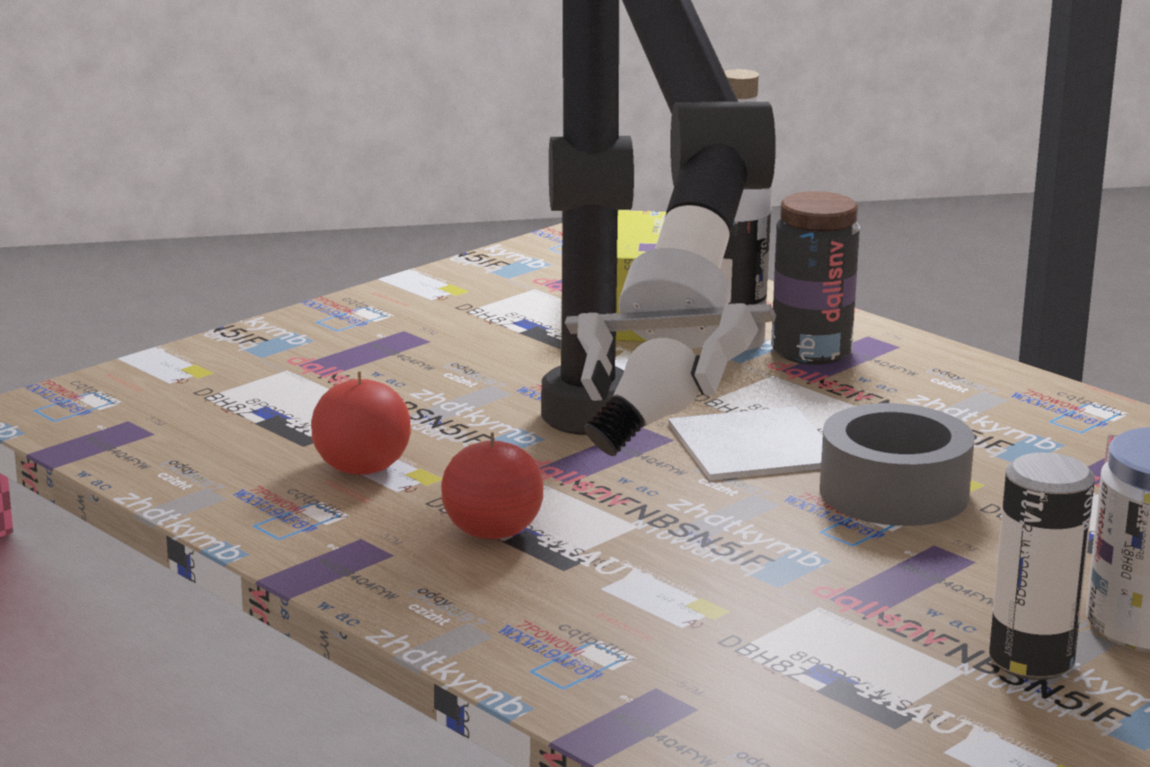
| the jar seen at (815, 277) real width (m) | 0.07 |
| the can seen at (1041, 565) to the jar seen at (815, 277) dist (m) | 0.52 |
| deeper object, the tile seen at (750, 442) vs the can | tile |
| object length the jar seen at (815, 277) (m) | 0.14 |
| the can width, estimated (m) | 0.05 |
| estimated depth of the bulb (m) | 1.29 |
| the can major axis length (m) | 0.14 |
